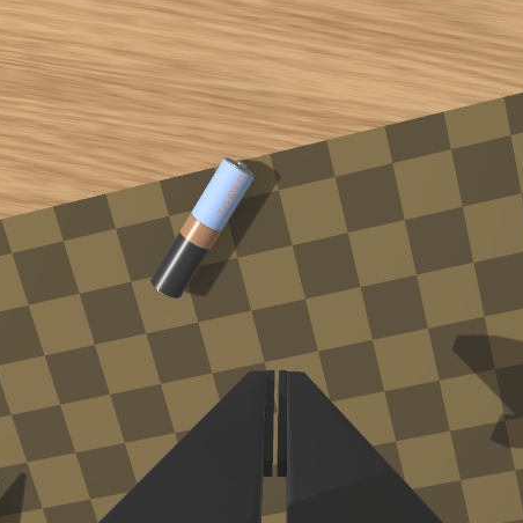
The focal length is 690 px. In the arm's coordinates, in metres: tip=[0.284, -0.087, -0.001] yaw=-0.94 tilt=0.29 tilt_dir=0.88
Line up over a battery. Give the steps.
Battery: at (203, 227)
Going straight down, the gripper lands at: (291, 309)
Error right in the picture ≈ -0.026 m
Error up in the picture ≈ 0.026 m
Picture right, in the arm's axes = (cos(yaw), sin(yaw)) = (cos(-0.94), sin(-0.94)) = (0.590, -0.808)
Picture up, in the arm's axes = (-sin(yaw), cos(yaw)) = (0.808, 0.590)
Move = error right × picture right + error up × picture up = -0.026 × (0.590, -0.808) + 0.026 × (0.808, 0.590) = (0.006, 0.036) m
New position = tip + move = (0.284, -0.087) + (0.006, 0.036) = (0.290, -0.051) m
Length of the move = √(0.006² + 0.036²) = 0.036 m
Lined up before moving (within 0.02 m)? 0.036 ≥ 0.02, so no
